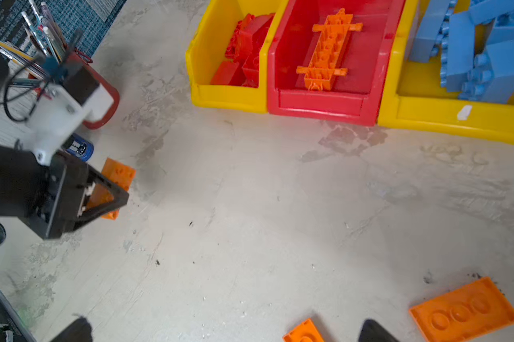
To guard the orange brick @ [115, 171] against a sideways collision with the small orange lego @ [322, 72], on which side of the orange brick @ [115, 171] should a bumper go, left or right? right
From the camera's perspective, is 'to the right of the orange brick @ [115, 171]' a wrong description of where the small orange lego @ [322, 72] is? no
